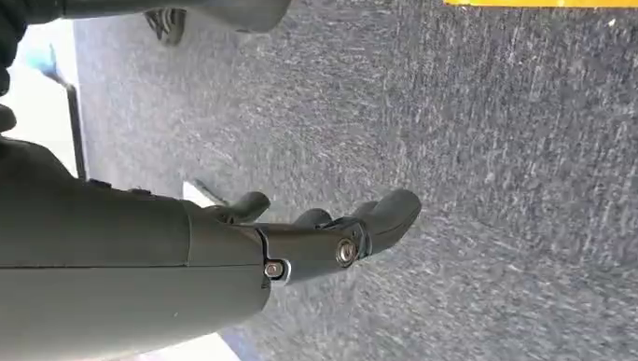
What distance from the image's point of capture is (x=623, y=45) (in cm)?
48.9

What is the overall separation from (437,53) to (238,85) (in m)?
0.64

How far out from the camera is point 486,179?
0.65m

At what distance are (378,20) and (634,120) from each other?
0.43m

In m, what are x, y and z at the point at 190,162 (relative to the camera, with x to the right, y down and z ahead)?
(-0.475, -0.066, 1.478)

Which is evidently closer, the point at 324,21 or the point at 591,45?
the point at 591,45

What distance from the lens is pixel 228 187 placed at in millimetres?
1293

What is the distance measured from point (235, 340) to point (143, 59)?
46.98 inches

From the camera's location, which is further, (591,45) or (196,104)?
(196,104)

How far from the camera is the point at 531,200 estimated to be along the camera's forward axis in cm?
60.5

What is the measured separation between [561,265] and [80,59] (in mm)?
2715

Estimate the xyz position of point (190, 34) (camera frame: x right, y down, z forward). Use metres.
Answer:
(-0.426, -0.483, 1.313)

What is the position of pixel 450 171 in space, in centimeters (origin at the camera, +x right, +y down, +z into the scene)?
(22.3, -1.6, 69.6)

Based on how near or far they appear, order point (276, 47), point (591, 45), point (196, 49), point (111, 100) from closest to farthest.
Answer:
point (591, 45) → point (276, 47) → point (196, 49) → point (111, 100)

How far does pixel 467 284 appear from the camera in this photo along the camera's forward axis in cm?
71.2

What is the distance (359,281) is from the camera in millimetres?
913

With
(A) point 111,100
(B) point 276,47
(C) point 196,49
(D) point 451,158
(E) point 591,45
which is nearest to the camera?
(E) point 591,45

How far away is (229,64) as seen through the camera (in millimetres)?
1157

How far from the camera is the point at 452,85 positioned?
662 mm

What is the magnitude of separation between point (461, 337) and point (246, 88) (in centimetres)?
80.4

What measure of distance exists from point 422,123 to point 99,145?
2304 mm

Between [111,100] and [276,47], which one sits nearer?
[276,47]

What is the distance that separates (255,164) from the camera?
1153 millimetres
